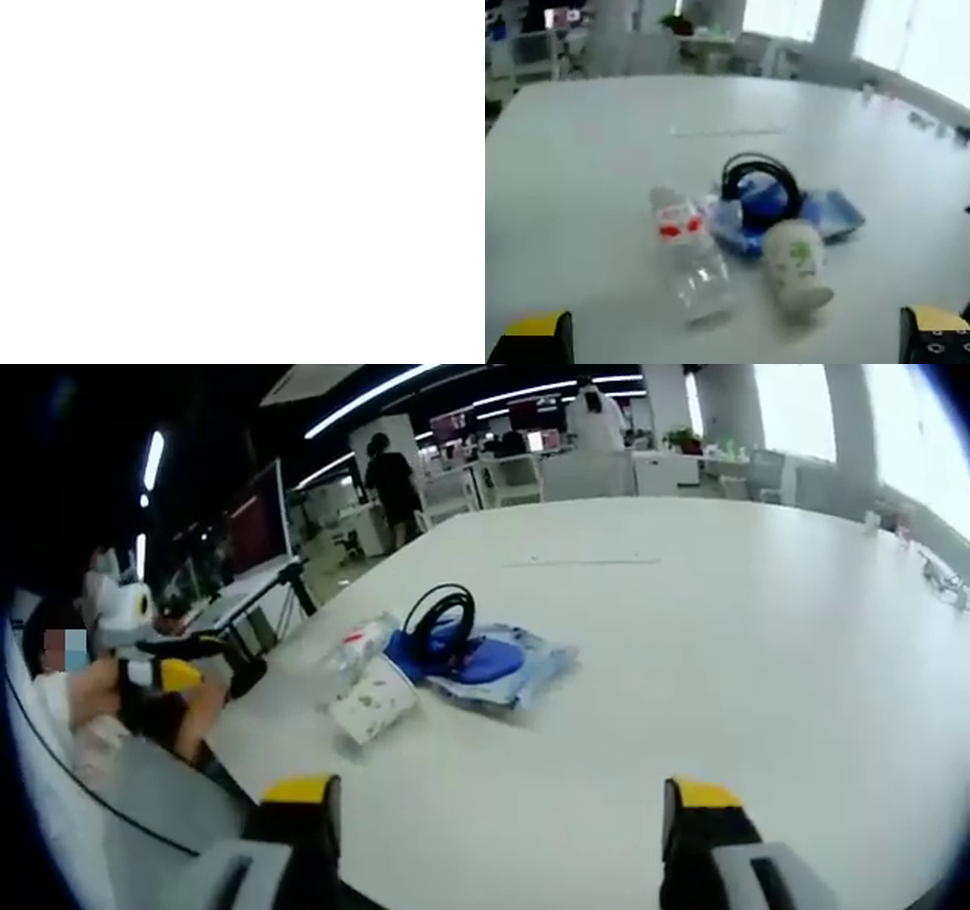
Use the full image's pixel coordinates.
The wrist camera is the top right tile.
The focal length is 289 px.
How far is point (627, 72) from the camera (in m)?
1.288
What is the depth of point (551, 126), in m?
0.564
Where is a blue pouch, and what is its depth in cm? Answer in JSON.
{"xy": [829, 215], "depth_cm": 42.1}
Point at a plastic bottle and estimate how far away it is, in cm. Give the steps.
Position in the image: (690, 257)
Edges: (663, 259), (715, 244)
Size in the image = √((715 - 663)² + (259 - 244)²) = 54 px
Real size ≈ 5.4 cm
Distance = focal length · real size / size in the image = 289 · 5.4 / 54 = 28.9 cm
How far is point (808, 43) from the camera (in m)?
3.092
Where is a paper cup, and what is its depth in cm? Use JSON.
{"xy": [795, 265], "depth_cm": 26.4}
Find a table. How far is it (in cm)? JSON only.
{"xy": [592, 145], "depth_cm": 51.4}
